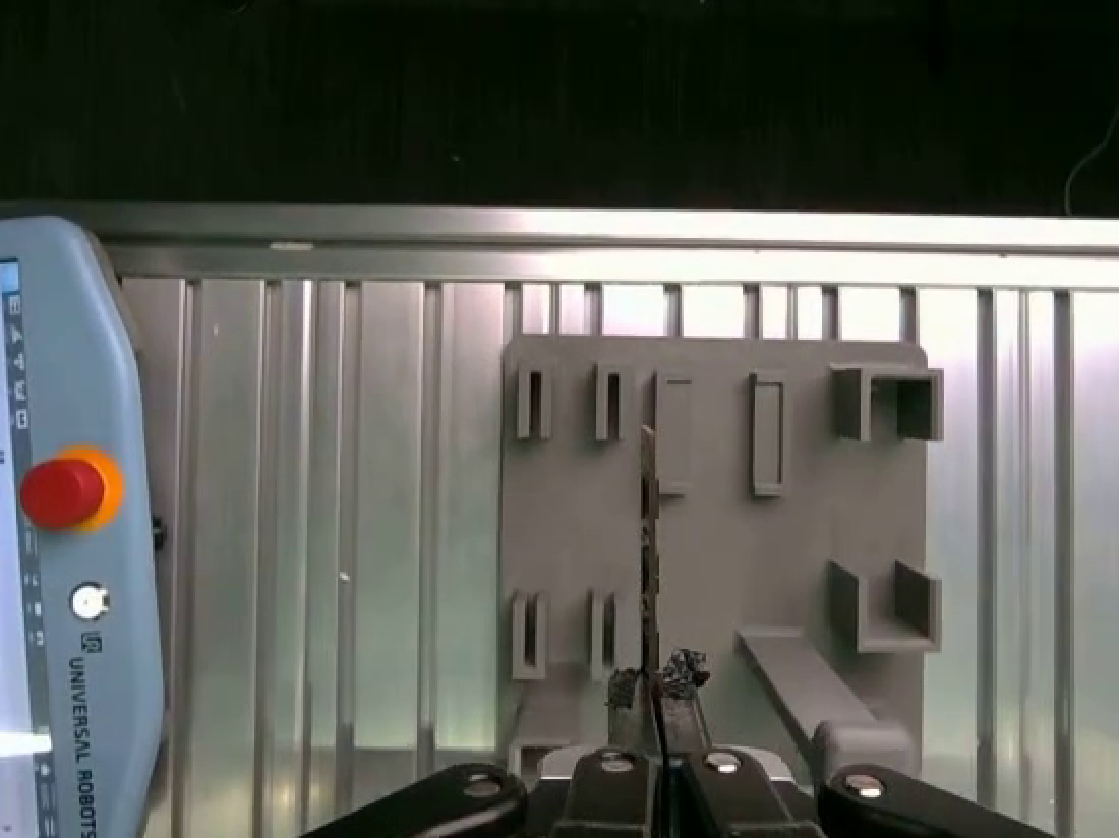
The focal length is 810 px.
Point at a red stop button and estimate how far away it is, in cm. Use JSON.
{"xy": [66, 489], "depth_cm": 33.2}
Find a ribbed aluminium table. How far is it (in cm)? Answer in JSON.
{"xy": [1109, 540], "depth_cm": 40.3}
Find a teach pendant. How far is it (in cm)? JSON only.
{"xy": [43, 540], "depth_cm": 35.2}
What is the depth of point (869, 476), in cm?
39.4
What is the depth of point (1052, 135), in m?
1.227
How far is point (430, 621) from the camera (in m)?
0.395
